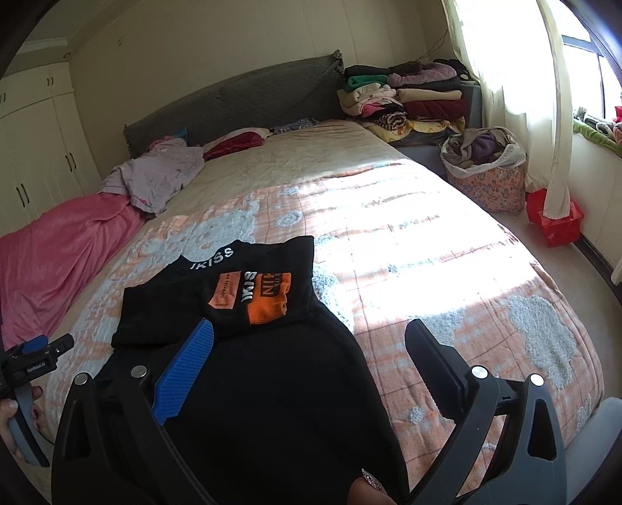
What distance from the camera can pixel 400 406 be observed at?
0.182 meters

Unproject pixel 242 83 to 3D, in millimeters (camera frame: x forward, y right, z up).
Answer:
(1584, -560, 1449)

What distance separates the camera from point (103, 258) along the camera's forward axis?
598 mm

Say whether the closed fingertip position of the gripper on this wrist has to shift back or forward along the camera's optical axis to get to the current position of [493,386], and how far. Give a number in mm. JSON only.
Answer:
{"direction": "back", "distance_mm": 78}

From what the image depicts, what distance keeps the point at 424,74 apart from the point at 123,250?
6.544 feet

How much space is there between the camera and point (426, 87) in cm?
120.4

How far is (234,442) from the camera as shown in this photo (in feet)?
0.562

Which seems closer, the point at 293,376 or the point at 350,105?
the point at 293,376

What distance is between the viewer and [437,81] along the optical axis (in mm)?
1164

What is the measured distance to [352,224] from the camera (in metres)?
0.446

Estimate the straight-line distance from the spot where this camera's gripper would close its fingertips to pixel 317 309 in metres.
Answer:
0.157

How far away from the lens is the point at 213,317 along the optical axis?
298 millimetres

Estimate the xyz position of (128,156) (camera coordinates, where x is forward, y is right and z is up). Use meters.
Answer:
(1.856, -1.937, 1.059)

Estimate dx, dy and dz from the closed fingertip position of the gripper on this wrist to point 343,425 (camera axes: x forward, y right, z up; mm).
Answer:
(45, 29, -117)

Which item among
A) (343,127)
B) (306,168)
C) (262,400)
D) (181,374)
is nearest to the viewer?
(181,374)

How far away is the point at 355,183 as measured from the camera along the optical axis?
23.72 inches

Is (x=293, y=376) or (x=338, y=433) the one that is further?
(x=293, y=376)

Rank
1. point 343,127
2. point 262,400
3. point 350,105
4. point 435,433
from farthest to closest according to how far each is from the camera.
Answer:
point 350,105 > point 343,127 > point 262,400 > point 435,433

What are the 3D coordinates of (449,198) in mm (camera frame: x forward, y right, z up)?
(456, 314, 126)

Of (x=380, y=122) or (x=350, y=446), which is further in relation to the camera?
(x=380, y=122)

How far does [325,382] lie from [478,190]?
4.555 ft

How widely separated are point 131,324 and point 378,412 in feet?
1.230

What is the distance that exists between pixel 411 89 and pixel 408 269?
5.057ft

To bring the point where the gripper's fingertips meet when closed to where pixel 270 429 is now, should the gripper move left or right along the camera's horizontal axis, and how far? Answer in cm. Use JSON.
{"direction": "left", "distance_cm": 3.7}

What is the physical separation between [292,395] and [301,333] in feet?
0.259

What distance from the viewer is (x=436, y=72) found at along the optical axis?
44.70 inches

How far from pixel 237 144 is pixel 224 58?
110.7 centimetres
